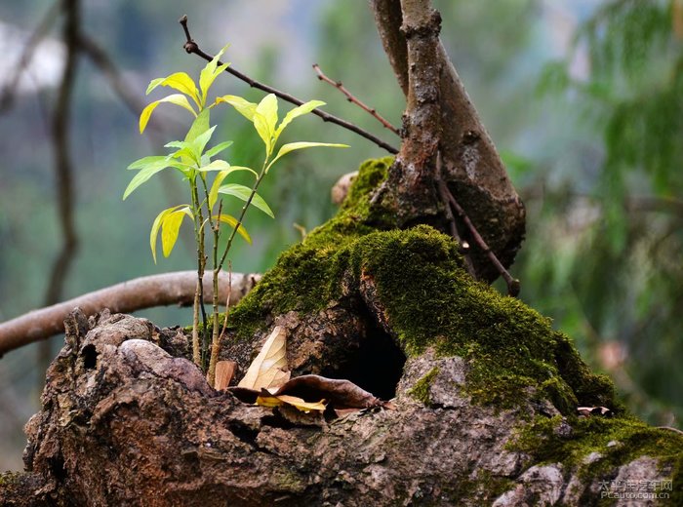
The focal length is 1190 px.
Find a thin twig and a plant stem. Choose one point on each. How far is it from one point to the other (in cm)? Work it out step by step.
Thin twig: pixel (283, 96), depth ~ 91.7 cm
Plant stem: pixel (216, 288), depth ~ 76.3 cm
Gap across the image ~ 14.9 cm
Depth gap = 91.7 - 76.3 = 15.4 cm
Straight-line distance = sqrt(gap across the image**2 + depth gap**2) = sqrt(14.9**2 + 15.4**2) = 21.4 cm
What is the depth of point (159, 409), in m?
0.688
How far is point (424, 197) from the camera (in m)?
0.895
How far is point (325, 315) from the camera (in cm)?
82.1
